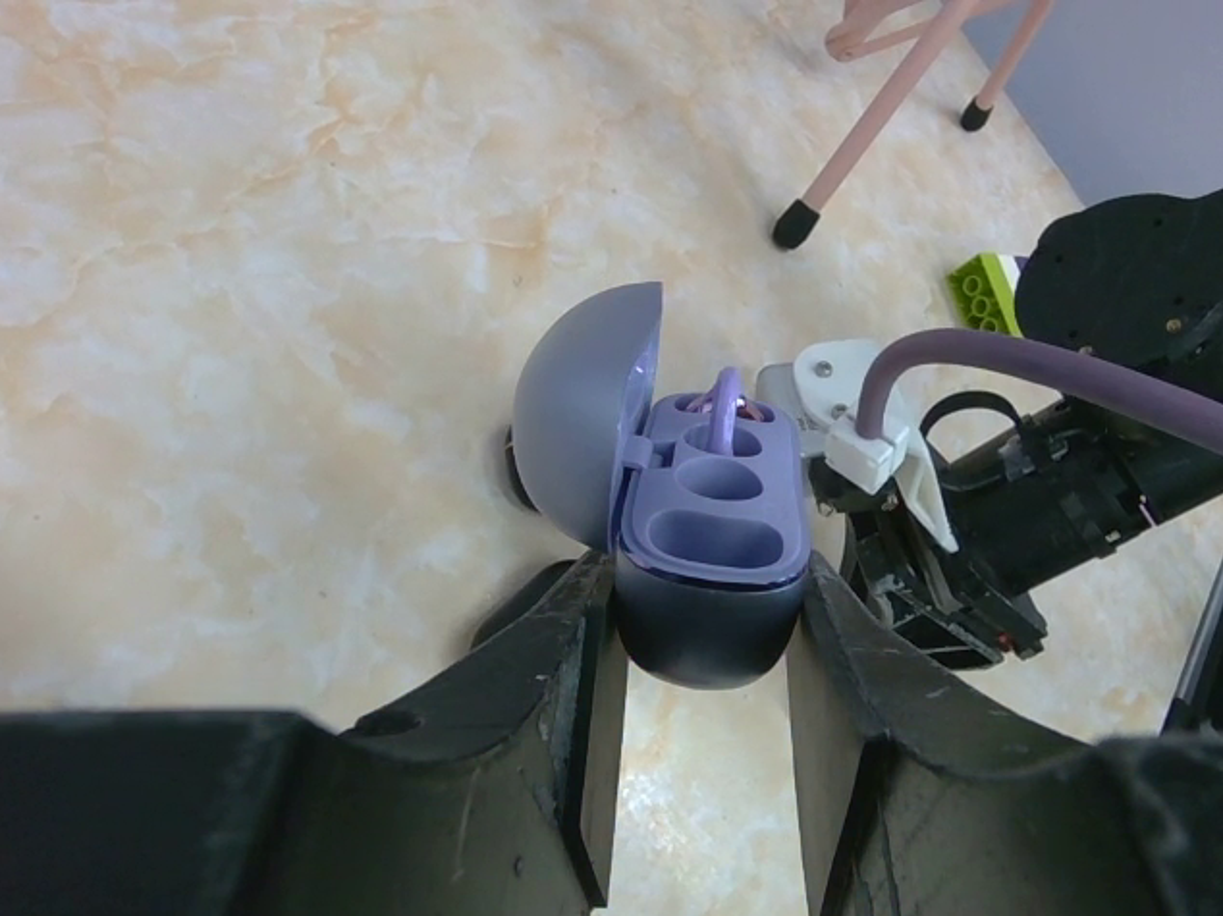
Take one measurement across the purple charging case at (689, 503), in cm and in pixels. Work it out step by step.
Real size ≈ 6.1 cm
Edge pixels: (567, 313), (783, 649)
Size in the image = sqrt((783 - 567)^2 + (649 - 313)^2) = 399 px
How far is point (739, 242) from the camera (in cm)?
47.2
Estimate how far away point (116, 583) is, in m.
0.259
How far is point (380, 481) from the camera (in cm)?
31.5
